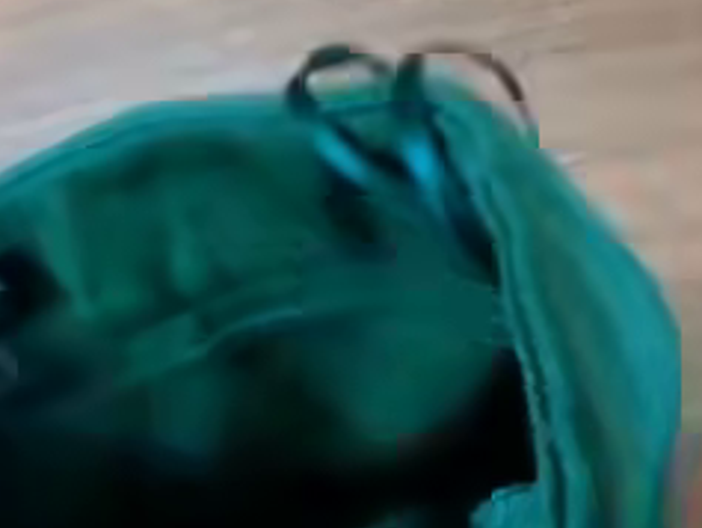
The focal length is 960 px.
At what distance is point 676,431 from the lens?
28.0cm

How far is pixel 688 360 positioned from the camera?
28.2 cm

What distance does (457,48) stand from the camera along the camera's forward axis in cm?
33.3

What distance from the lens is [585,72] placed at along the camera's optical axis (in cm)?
31.0

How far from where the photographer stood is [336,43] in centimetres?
35.5

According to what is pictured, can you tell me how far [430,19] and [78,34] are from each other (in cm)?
15.7

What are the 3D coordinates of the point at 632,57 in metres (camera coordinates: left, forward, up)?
(-0.093, 0.304, 0.068)

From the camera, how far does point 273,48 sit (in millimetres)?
367

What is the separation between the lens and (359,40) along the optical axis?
350mm

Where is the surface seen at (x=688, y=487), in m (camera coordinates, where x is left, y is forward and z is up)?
(-0.100, 0.277, -0.066)

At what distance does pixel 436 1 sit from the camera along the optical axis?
1.113 feet

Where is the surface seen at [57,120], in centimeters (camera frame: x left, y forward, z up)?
(11.7, 40.6, 5.9)

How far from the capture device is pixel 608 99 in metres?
0.305
